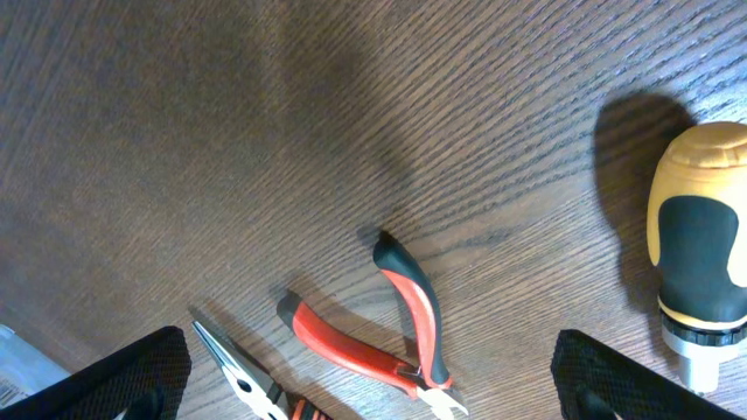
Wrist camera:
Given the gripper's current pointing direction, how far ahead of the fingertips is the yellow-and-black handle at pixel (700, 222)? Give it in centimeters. About 2.5 cm.
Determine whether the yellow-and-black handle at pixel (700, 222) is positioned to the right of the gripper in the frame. yes
